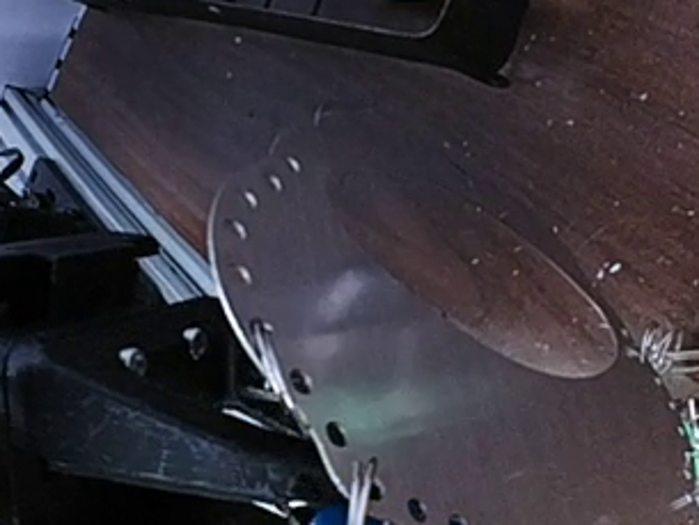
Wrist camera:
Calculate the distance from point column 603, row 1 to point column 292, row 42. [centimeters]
18.4 cm.

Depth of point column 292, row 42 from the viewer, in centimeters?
42.8 cm.

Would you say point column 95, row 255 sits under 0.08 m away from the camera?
No.

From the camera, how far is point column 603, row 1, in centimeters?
31.3 cm.

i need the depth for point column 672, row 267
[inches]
11.4 in.

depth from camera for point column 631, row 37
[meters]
0.305 m.

